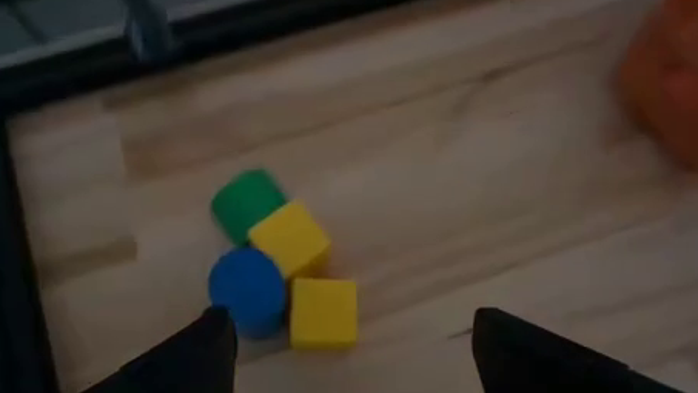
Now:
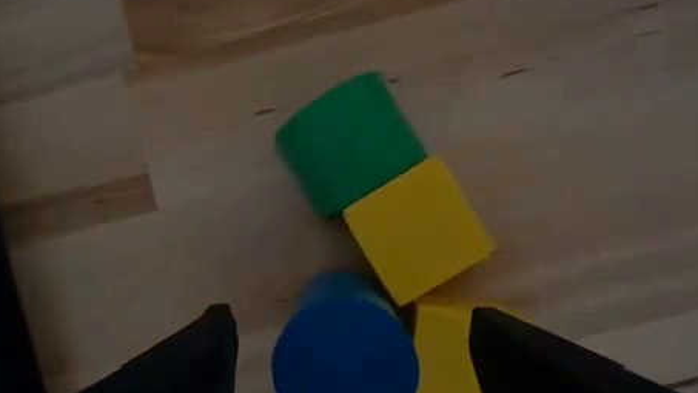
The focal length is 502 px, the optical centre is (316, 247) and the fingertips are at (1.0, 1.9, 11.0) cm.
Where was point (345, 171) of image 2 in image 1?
[248, 213]
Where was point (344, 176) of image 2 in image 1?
[247, 216]
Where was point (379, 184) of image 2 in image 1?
[266, 215]
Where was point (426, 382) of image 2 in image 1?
[302, 320]
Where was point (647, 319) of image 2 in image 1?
[439, 295]
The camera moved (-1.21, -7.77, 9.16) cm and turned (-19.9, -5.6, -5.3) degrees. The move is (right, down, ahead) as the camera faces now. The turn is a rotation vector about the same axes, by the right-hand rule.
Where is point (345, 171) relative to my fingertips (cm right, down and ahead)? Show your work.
Same point in image 1: (248, 213)
Lens distortion: small
Without the rotation = (248, 213) rotated by (19.9, 5.6, 5.3) degrees = (306, 23)
Disparity in y = 23 - 171 = -148 px
Pixels from centre = 23 - 247 = -224 px
Depth = (focal length * move down - pixels from centre * move ahead) / disparity = (502 * (-7.77) - (-224) * 9.16) / (-148) = (-3900.54 - (-2051.84)) / (-148) = -1848.7 / (-148) = 12.5 cm
Right of the camera = (x - centre x) * depth / focal length = (345 - 316) * 12.5 / 502 = 0.7 cm
Down from the camera = (y - centre y) * depth / focal length = (171 - 247) * 12.5 / 502 = -1.9 cm
Offset = (right, down, depth) - fingertips = (0.7, -1.9, 12.5) - (1.0, 1.9, 11.0) = (-0.3, -3.8, 1.5) cm
Between the fingers? no
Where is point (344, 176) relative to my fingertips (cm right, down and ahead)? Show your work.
Same point in image 1: (247, 216)
Lens distortion: small
Without the rotation = (247, 216) rotated by (19.9, 5.6, 5.3) degrees = (305, 26)
Disparity in y = 26 - 176 = -150 px
Pixels from centre = 26 - 247 = -221 px
Depth = (focal length * move down - pixels from centre * move ahead) / disparity = (502 * (-7.77) - (-221) * 9.16) / (-150) = (-3900.54 - (-2024.36)) / (-150) = -1876.18 / (-150) = 12.5 cm
Right of the camera = (x - centre x) * depth / focal length = (344 - 316) * 12.5 / 502 = 0.7 cm
Down from the camera = (y - centre y) * depth / focal length = (176 - 247) * 12.5 / 502 = -1.8 cm
Offset = (right, down, depth) - fingertips = (0.7, -1.8, 12.5) - (1.0, 1.9, 11.0) = (-0.3, -3.7, 1.5) cm
Between the fingers? no
